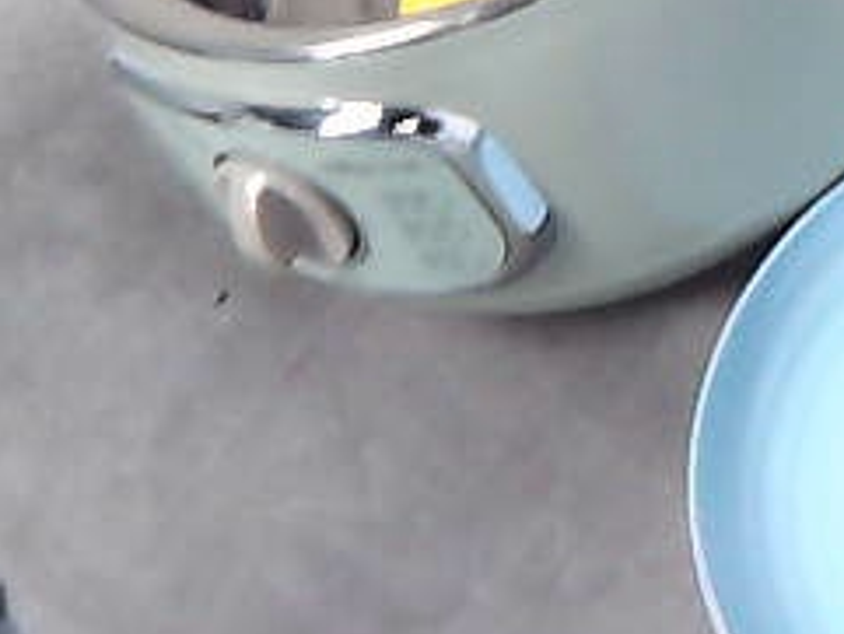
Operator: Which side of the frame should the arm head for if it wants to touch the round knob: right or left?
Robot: Left
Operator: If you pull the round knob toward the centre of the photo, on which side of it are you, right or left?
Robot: Right
